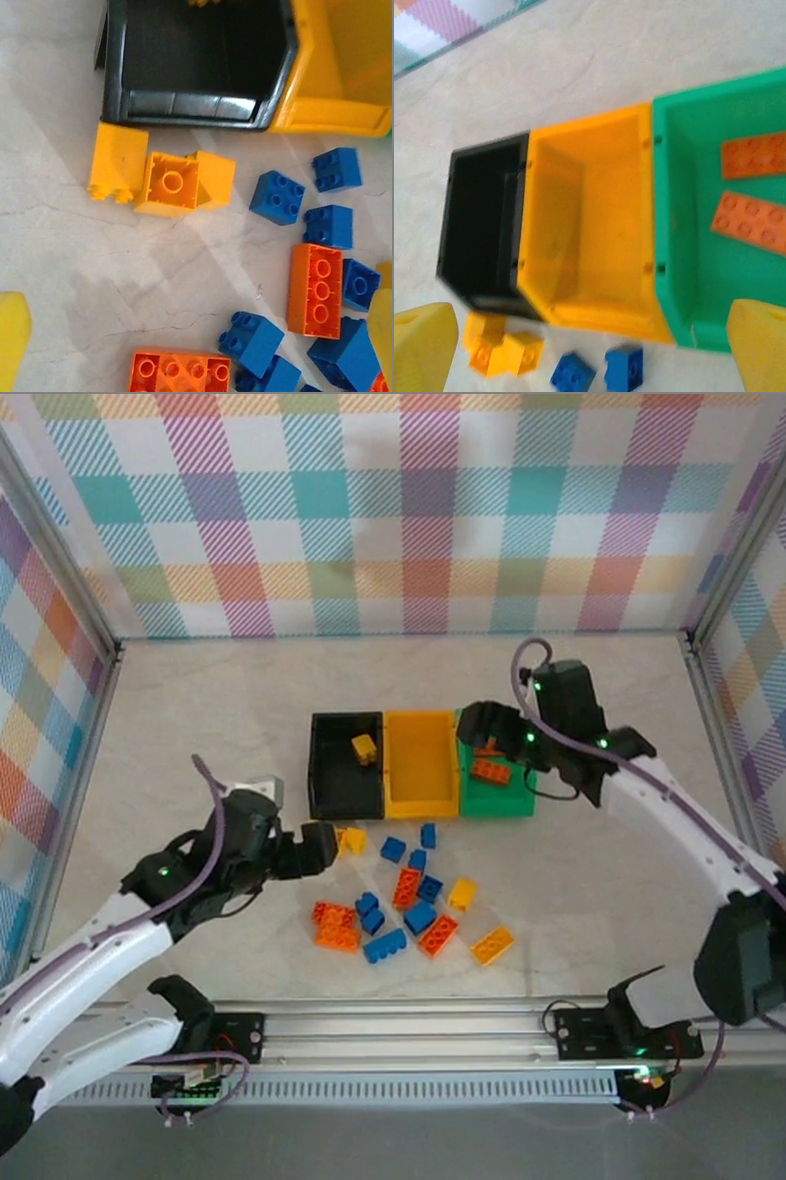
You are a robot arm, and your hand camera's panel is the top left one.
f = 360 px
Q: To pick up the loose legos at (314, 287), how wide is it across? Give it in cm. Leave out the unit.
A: 3.8
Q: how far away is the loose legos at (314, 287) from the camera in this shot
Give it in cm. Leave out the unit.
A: 25.8
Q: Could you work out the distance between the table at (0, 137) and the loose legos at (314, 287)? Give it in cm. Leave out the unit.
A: 23.6
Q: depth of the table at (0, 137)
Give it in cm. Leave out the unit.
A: 22.5
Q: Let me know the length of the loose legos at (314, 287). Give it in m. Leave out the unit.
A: 0.064
